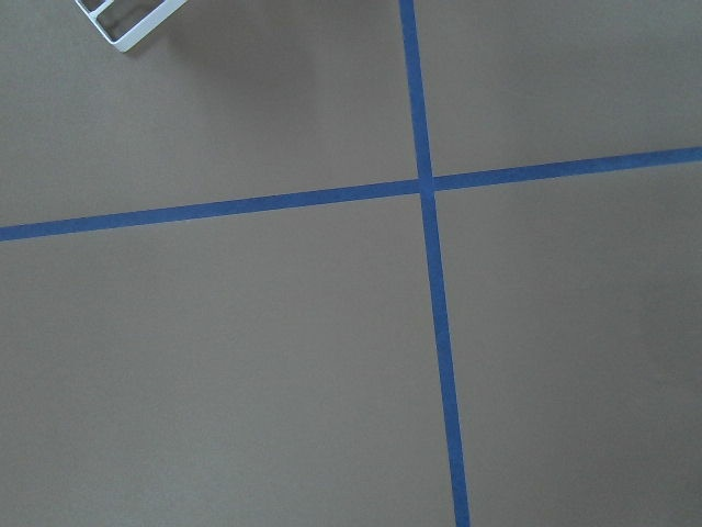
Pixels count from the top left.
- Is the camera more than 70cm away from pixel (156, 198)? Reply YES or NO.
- NO.
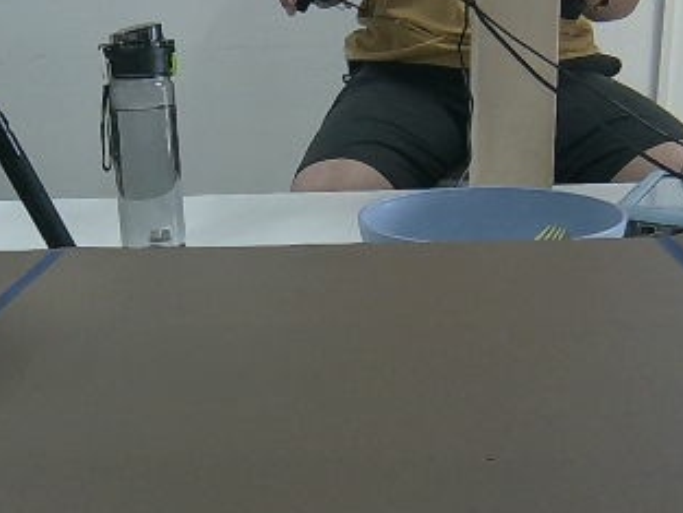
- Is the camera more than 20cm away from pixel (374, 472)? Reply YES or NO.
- YES.
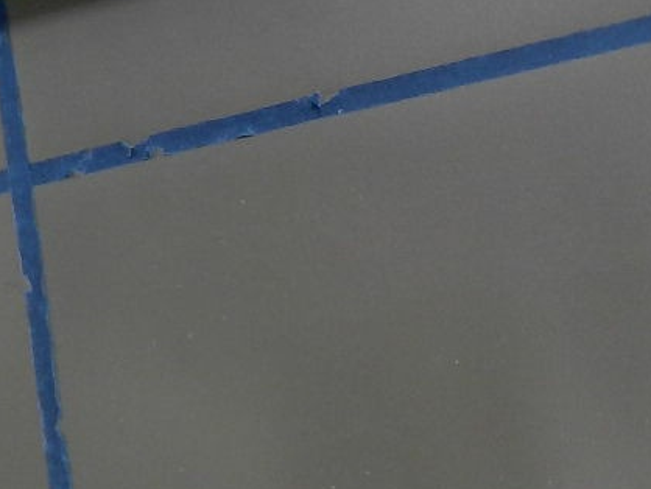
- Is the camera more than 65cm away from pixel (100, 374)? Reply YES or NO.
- NO.
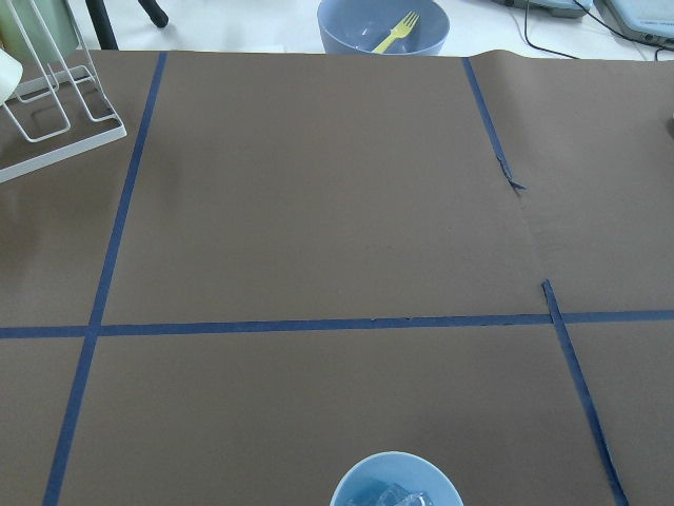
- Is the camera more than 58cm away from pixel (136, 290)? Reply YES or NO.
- NO.
